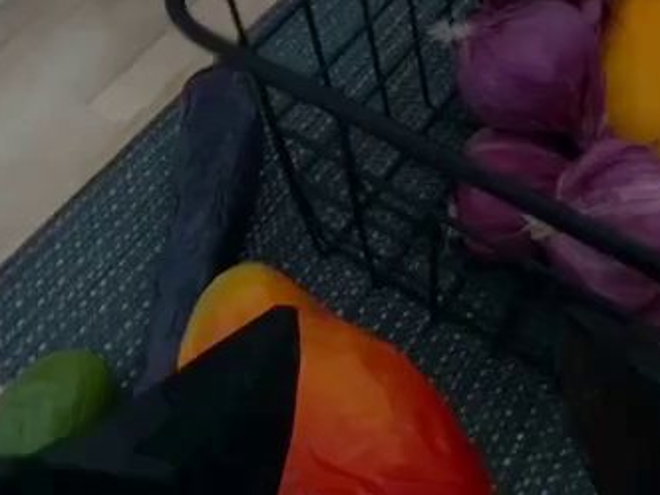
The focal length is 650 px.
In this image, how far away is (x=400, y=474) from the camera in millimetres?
163

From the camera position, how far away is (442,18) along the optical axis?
1.047 feet

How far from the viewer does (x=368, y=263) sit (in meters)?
0.243

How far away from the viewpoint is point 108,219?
10.63 inches

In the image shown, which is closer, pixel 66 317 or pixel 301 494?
pixel 301 494

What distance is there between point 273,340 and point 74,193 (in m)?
0.215

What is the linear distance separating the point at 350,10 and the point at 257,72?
0.194 metres

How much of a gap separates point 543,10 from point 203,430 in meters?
0.189

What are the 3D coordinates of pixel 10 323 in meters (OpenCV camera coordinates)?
(-0.119, 0.028, 0.249)

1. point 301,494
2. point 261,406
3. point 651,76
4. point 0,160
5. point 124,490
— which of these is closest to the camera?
point 124,490

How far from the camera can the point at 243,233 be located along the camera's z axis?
9.79 inches

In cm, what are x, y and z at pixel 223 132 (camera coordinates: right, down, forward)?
(-4.0, -4.4, 24.6)

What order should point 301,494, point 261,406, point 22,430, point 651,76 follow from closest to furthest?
1. point 261,406
2. point 301,494
3. point 22,430
4. point 651,76

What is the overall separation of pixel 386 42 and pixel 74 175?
157 millimetres

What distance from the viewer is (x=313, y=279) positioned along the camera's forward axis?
0.825ft

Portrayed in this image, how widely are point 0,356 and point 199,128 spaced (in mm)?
110

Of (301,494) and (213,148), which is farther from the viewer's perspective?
(213,148)

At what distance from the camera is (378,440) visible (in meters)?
0.166

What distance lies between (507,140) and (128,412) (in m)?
0.182

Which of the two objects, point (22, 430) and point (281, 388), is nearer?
point (281, 388)

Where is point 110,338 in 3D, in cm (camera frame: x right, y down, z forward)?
(-8.0, 3.3, 24.3)

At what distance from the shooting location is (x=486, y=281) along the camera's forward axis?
0.808 feet

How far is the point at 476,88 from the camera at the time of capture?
216 millimetres
